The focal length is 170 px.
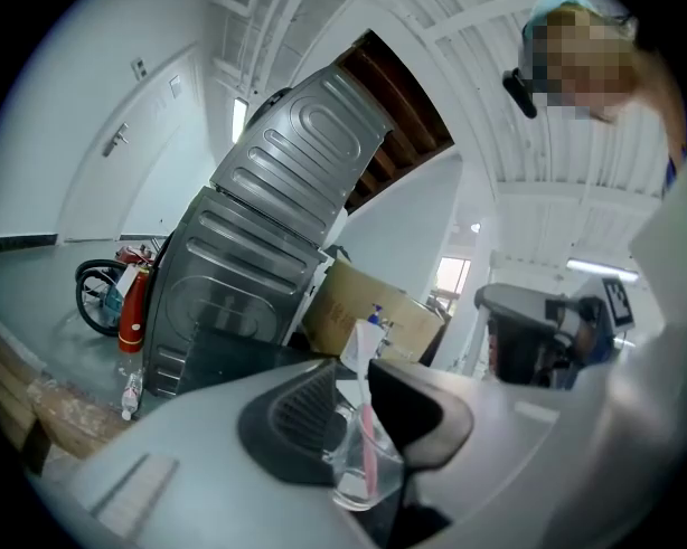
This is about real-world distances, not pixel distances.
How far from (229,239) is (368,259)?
134.2 cm

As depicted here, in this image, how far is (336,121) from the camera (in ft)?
1.922

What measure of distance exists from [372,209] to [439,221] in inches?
36.94

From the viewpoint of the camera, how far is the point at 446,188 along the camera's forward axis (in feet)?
4.243

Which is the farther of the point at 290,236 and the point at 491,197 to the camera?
the point at 491,197

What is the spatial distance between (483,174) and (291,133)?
5.890 feet

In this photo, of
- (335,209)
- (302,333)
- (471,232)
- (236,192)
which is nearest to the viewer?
(236,192)

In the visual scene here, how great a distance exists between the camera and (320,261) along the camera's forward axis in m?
0.694

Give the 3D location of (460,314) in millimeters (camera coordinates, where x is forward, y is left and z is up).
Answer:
(1555, -1245, -431)

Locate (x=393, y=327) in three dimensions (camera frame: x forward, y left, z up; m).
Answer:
(0.617, -0.191, -0.203)

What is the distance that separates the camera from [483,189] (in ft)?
4.500

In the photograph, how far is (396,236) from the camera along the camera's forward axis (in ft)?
5.012

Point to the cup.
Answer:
(361, 482)

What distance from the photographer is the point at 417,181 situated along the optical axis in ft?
5.226

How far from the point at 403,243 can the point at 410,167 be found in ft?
2.912

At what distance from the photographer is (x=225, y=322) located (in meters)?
0.524

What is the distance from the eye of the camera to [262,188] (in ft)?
1.681

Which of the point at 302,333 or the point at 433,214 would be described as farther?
the point at 433,214
